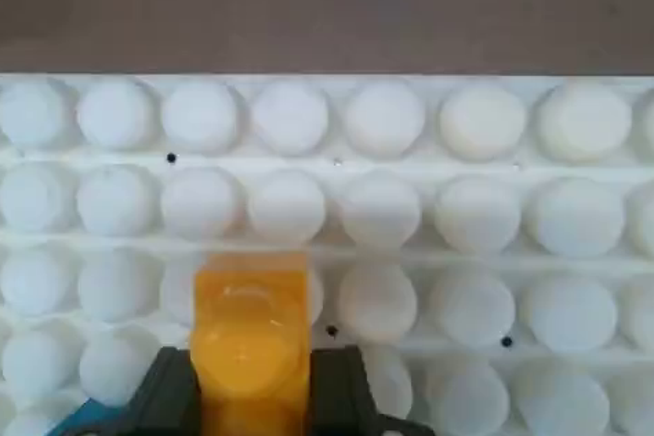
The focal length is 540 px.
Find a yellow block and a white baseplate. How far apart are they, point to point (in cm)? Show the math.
Yellow block: pixel (249, 399), depth ≈ 12.0 cm
White baseplate: pixel (511, 213), depth ≈ 17.2 cm
Gap in the image plane ≈ 9.0 cm
Depth gap = 17.2 - 12.0 = 5.2 cm
Distance = √(gap in the image plane² + depth gap²) = √(9.0² + 5.2²) = 10.4 cm
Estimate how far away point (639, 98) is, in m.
0.17
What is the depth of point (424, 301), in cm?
18.1
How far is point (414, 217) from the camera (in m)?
0.18
